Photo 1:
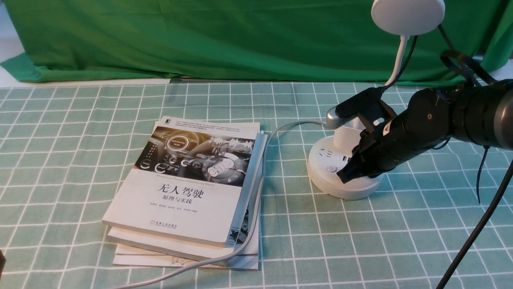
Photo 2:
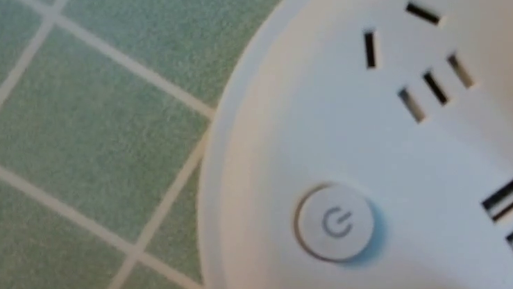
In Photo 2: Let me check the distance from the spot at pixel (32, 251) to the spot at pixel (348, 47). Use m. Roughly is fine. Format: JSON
{"value_m": 0.09}
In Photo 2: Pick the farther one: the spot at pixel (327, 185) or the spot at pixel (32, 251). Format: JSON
{"value": "spot at pixel (32, 251)"}
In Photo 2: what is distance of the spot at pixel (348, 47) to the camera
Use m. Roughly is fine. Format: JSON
{"value_m": 0.13}
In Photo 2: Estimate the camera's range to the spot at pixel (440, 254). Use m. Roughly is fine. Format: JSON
{"value_m": 0.13}
